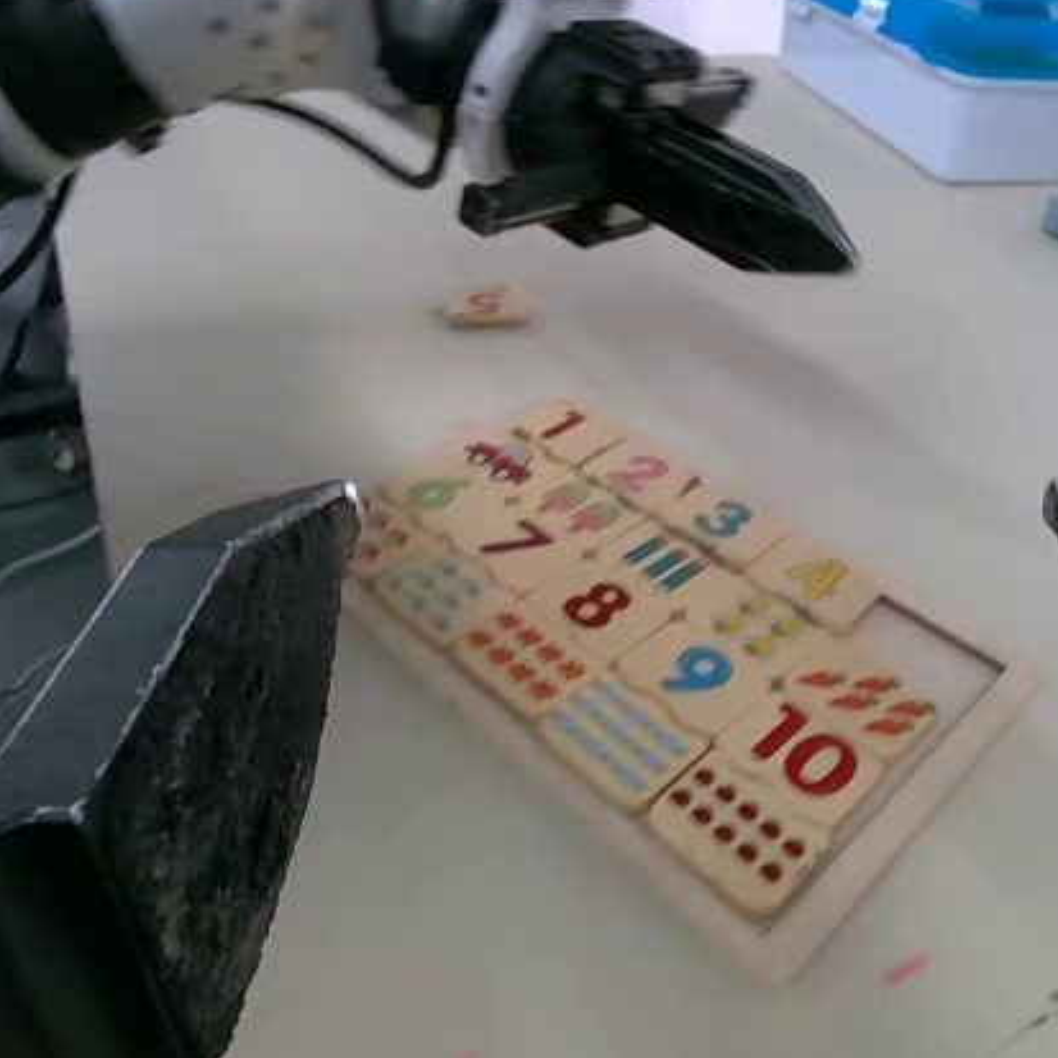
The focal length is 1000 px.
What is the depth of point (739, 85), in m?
0.34
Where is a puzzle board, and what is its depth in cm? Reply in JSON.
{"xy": [736, 698], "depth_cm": 26.3}
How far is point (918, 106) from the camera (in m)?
0.63
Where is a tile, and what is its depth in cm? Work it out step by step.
Location: (728, 826)
Opposite edges: (677, 785), (801, 883)
Apparent size = √((801 − 677)² + (883 − 785)²) = 158 px
Real size ≈ 3.6 cm
Depth = focal length × real size ÷ apparent size = 1000 × 3.6 ÷ 158 = 22.8 cm
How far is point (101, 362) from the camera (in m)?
0.40
